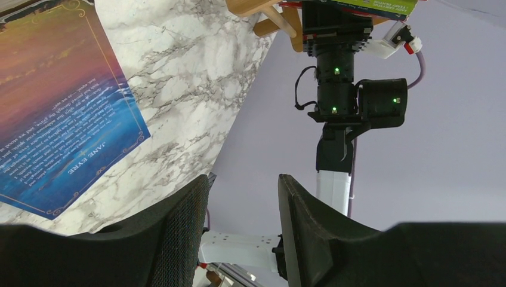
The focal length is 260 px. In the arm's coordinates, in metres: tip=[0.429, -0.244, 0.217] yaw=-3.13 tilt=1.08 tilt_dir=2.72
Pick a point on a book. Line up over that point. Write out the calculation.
Book: at (73, 125)
Where the gripper would land: (30, 54)
Error right in the picture: about -0.026 m, after correcting for the viewing angle (in raw pixels, the point is right of the landing spot)
Error up in the picture: about -0.075 m
Picture right, in the arm's axes = (cos(yaw), sin(yaw)) = (cos(-3.13), sin(-3.13)) = (-1.000, -0.012)
Picture up, in the arm's axes = (-sin(yaw), cos(yaw)) = (0.012, -1.000)
Move = error right * picture right + error up * picture up = -0.026 * (-1.000, -0.012) + (-0.075) * (0.012, -1.000) = (0.025, 0.075) m
Goal = tip + move = (0.429, -0.244) + (0.025, 0.075) = (0.454, -0.169) m
Distance to move = sqrt(0.025^2 + 0.075^2) = 0.079 m
Lined up to begin with (within 0.02 m)? 0.079 >= 0.02, so no
